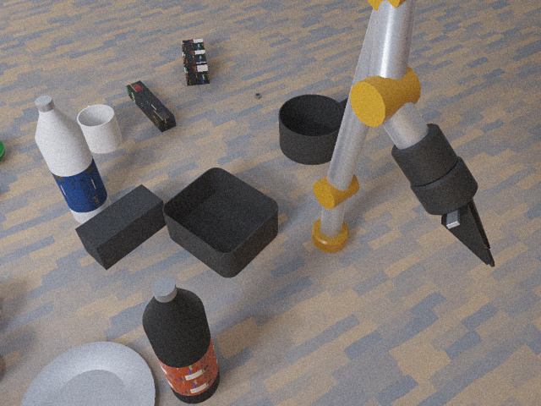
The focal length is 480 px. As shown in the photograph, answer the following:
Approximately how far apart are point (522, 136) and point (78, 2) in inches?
63.46

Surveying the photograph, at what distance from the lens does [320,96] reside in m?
1.241

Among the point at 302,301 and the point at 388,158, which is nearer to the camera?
the point at 302,301

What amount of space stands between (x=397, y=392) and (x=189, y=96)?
0.980m

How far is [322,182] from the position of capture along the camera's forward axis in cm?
89.8

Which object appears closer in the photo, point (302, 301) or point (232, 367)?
point (232, 367)

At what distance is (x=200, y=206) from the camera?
43.85 inches

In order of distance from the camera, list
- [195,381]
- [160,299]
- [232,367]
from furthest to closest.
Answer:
[232,367] → [195,381] → [160,299]

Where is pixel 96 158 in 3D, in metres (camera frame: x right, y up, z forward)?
(-0.449, 0.115, 1.233)

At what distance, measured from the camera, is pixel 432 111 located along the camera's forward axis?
1.341 metres

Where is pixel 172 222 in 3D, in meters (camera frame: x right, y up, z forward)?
(-0.204, -0.039, 0.989)

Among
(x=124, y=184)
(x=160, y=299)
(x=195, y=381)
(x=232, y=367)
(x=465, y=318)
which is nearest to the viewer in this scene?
(x=160, y=299)

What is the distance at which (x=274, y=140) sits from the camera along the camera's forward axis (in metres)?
1.268

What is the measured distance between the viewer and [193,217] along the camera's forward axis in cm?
109.2

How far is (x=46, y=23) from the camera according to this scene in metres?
1.705

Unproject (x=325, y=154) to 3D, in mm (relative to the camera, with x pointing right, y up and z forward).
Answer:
(138, 121, 1184)

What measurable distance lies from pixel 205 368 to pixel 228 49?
1126mm

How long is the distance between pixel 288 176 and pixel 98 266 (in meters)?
0.486

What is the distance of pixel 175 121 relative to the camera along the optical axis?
4.269ft

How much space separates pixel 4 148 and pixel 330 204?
2.821 feet

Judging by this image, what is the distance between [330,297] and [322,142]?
0.387m

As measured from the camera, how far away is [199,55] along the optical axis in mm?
1412

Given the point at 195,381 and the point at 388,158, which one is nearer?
the point at 195,381
